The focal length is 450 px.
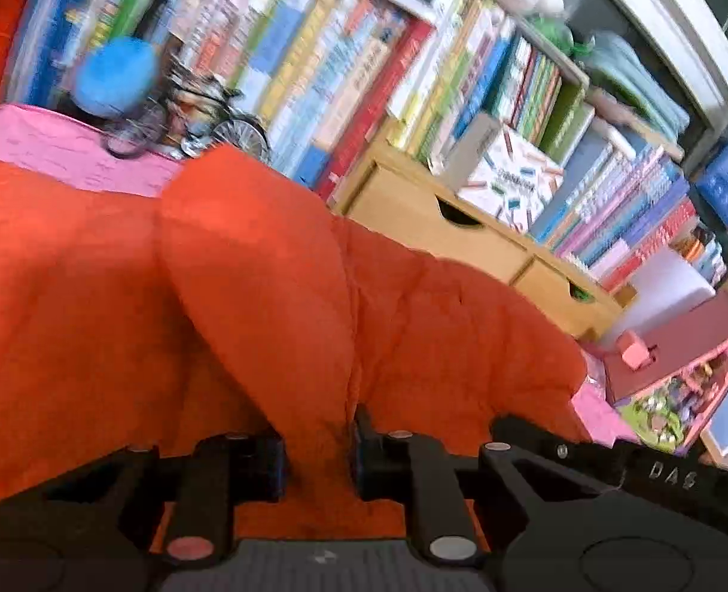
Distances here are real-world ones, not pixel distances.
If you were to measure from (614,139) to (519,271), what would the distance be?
0.699ft

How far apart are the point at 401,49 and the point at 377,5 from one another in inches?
2.05

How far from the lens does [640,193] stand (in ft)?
1.789

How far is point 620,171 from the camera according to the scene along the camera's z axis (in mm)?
497

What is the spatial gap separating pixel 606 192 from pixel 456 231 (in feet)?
0.748

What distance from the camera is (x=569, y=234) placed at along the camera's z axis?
21.65 inches

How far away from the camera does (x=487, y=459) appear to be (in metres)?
0.092

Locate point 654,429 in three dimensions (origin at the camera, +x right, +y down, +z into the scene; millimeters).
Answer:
(416, 182, 517)

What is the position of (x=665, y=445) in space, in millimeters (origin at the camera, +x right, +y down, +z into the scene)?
(447, 211, 520)

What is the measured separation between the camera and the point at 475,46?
0.429 metres

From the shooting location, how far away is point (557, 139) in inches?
20.06

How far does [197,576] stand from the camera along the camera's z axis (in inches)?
1.97

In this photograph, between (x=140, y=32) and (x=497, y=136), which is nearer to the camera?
(x=140, y=32)

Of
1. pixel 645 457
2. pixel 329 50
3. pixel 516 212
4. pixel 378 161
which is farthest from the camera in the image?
pixel 516 212

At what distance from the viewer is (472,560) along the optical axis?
0.187 feet

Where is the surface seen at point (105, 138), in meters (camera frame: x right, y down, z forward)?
(-0.223, -0.141, 0.328)

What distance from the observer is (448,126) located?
1.581 ft

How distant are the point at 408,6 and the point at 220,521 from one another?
42.2 centimetres

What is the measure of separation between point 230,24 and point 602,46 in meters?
0.504

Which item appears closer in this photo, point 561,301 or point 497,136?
point 497,136

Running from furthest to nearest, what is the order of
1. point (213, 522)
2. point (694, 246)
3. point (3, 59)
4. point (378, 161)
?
1. point (694, 246)
2. point (378, 161)
3. point (3, 59)
4. point (213, 522)

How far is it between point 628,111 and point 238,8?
0.493m
